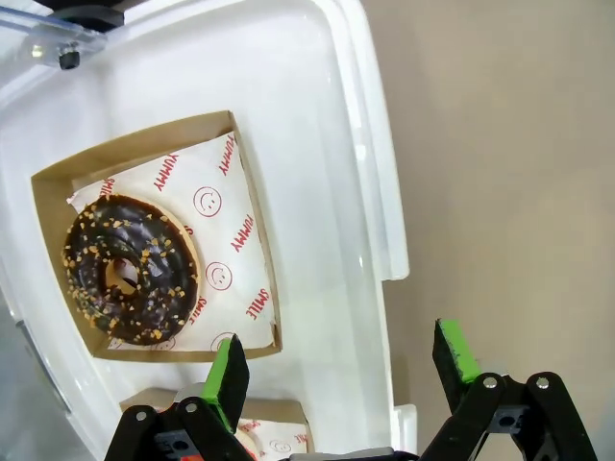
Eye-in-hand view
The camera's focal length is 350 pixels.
does the surface at <13, 212> sit closer to the lens than the surface at <417, 14> does
No.

the depth at the surface at <74, 98>?
Approximately 18.3 cm.

How far is the surface at <516, 325> from where the picture was taken?
Approximately 21.6 cm.

Estimate the true distance between the surface at <86, 310> and the surface at <13, 212>.
Approximately 12.1 cm.

Looking at this photo, what's the depth of the surface at <254, 136>?
Approximately 18.6 cm.

what is distance of the surface at <399, 141> to the camera
Approximately 18.8 cm.

